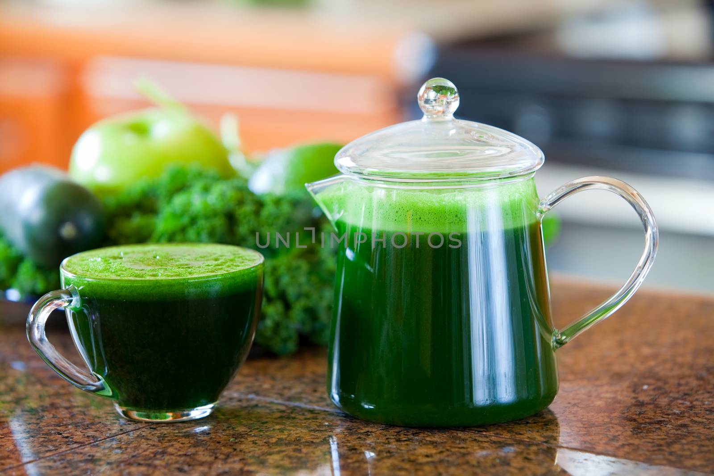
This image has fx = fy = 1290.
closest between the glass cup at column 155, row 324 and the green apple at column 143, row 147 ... the glass cup
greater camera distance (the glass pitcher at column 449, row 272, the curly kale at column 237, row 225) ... the curly kale
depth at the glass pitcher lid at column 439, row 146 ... 58 cm
